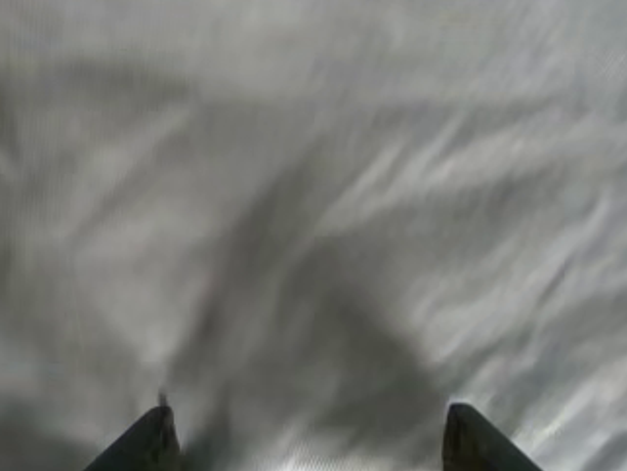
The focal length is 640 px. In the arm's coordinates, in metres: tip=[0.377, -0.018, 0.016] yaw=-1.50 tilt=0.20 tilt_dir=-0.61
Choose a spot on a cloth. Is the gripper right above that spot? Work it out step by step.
Cloth: at (334, 155)
Spot straight below the gripper: (304, 409)
Error right in the picture: about 0.006 m
Error up in the picture: about 0.041 m
Picture right, in the arm's axes = (cos(yaw), sin(yaw)) = (cos(-1.50), sin(-1.50)) = (0.071, -0.997)
Picture up, in the arm's axes = (-sin(yaw), cos(yaw)) = (0.997, 0.071)
Move = error right * picture right + error up * picture up = 0.006 * (0.071, -0.997) + 0.041 * (0.997, 0.071) = (0.041, -0.003) m
Target = tip + move = (0.377, -0.018) + (0.041, -0.003) = (0.418, -0.021) m
Distance to move = sqrt(0.041^2 + (-0.003)^2) = 0.041 m
Lined up (within 0.02 m)? 0.041 >= 0.02, so no
